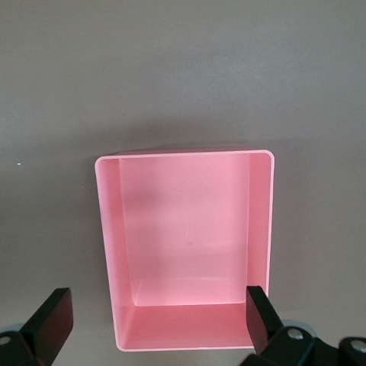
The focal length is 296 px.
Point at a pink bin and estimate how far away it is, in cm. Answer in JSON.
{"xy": [184, 247], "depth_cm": 53.5}
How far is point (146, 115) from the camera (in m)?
0.476
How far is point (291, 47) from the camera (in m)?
0.447
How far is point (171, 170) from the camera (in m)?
0.498
